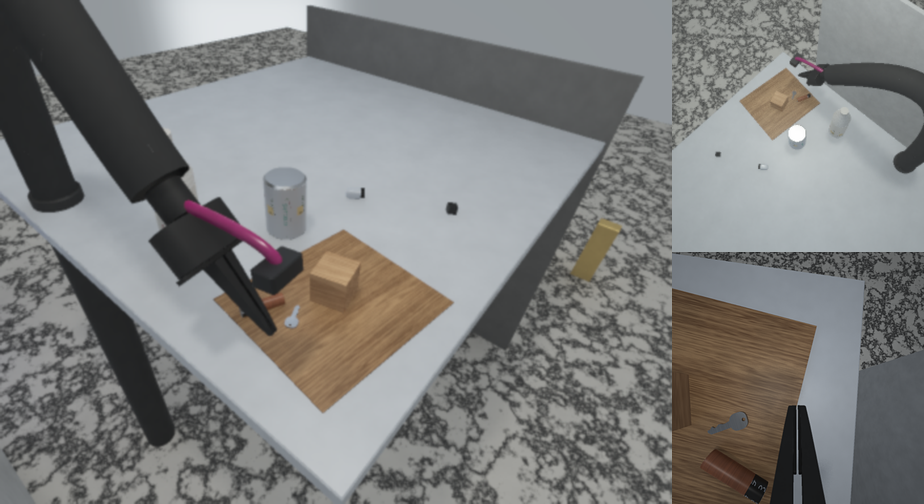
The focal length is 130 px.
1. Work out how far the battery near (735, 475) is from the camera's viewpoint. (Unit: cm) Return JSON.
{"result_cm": 12.0}
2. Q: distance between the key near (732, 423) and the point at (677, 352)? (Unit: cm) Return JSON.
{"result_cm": 10.5}
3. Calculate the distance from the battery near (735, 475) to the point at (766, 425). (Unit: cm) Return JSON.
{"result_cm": 5.1}
